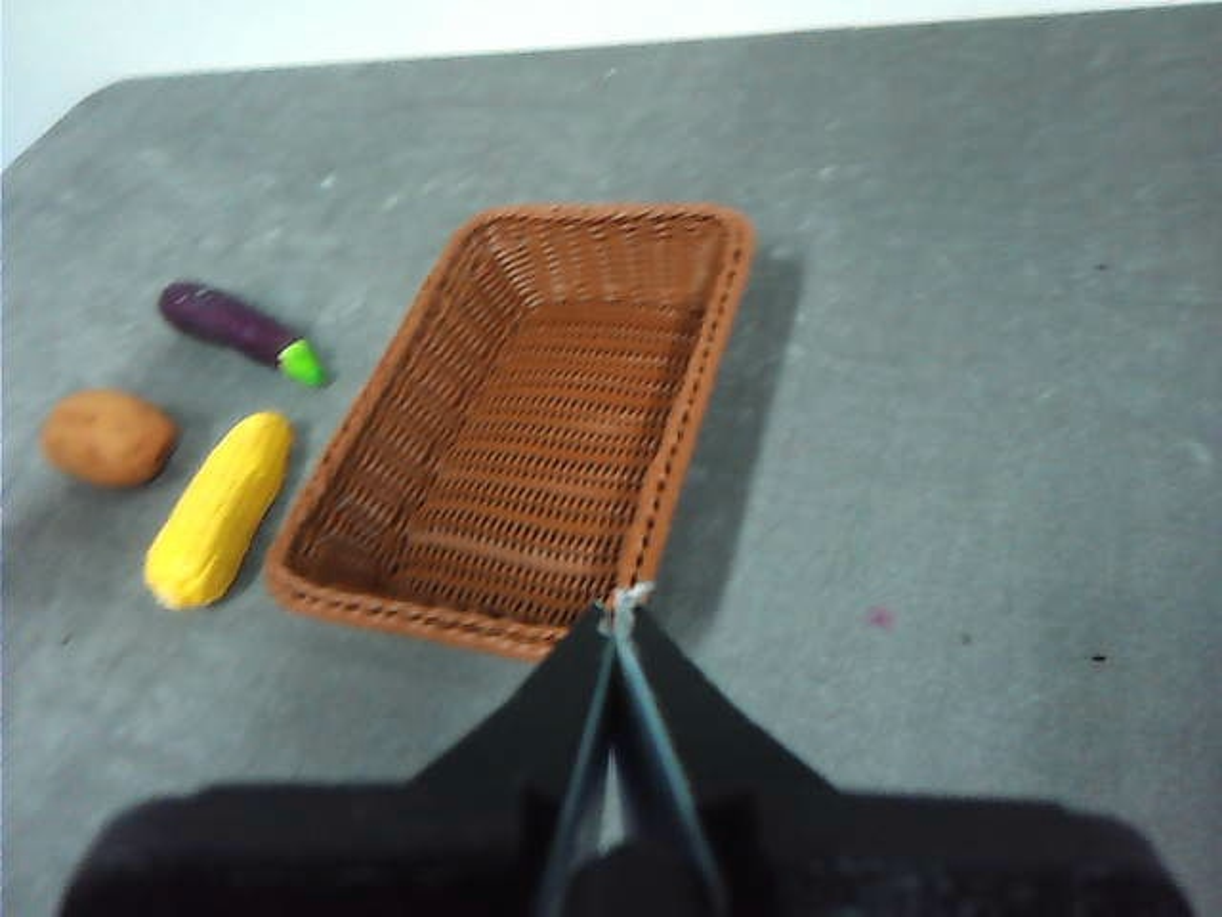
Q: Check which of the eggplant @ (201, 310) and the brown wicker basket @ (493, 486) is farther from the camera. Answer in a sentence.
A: In terms of distance to the camera, between the eggplant @ (201, 310) and the brown wicker basket @ (493, 486) the larger belongs to the eggplant.
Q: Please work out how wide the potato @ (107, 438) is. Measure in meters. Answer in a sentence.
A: A gripper closing on the potato @ (107, 438) needs an opening of about 0.074 metres.
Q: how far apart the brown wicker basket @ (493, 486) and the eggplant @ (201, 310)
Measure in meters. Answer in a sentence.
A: The Euclidean distance from the brown wicker basket @ (493, 486) to the eggplant @ (201, 310) measures 0.277 metres.
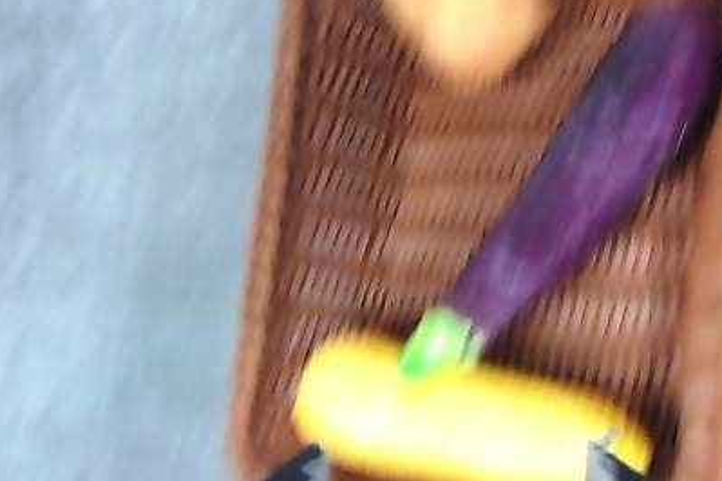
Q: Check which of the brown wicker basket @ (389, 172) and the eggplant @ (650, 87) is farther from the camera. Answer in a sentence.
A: In terms of distance to the camera, between the brown wicker basket @ (389, 172) and the eggplant @ (650, 87) the larger belongs to the brown wicker basket.
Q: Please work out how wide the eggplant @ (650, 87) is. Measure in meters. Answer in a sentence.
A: A gripper closing on the eggplant @ (650, 87) needs an opening of about 0.033 metres.
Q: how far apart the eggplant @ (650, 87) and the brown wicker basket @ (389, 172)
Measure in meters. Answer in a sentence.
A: The Euclidean distance from the eggplant @ (650, 87) to the brown wicker basket @ (389, 172) measures 0.122 metres.
